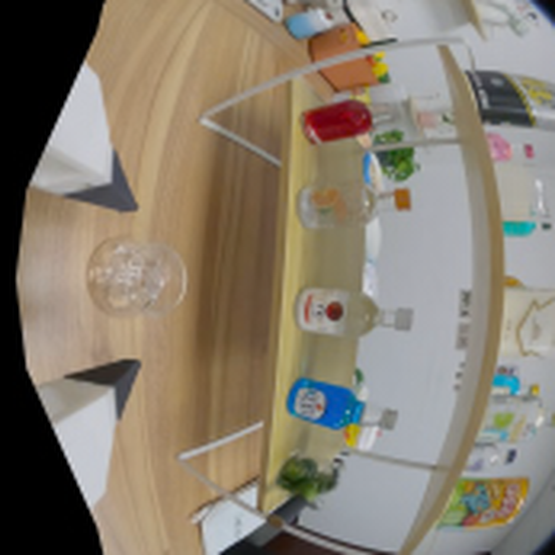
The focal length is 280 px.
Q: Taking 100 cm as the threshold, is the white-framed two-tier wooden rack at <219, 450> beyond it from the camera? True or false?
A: False.
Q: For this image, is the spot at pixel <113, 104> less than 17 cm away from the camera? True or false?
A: False.
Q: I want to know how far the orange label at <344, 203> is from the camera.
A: 21.4 cm.
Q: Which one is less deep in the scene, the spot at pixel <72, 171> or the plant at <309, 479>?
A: The spot at pixel <72, 171>.
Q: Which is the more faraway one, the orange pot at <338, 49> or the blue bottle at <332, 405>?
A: The orange pot.
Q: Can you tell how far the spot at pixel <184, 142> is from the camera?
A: 32.2 cm.
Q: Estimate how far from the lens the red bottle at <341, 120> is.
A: 22.6 cm.
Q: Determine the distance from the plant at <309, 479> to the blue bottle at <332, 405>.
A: 8.7 cm.
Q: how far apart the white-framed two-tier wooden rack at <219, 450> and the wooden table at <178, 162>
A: 43.5 cm.
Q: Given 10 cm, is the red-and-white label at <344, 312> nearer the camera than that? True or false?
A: False.
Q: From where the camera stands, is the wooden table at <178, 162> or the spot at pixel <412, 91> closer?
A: The wooden table at <178, 162>.
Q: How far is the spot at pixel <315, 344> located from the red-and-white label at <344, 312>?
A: 7.9 cm.
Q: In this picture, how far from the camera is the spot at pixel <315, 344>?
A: 28.0 cm.
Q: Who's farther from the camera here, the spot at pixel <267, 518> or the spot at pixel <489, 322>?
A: The spot at pixel <267, 518>.
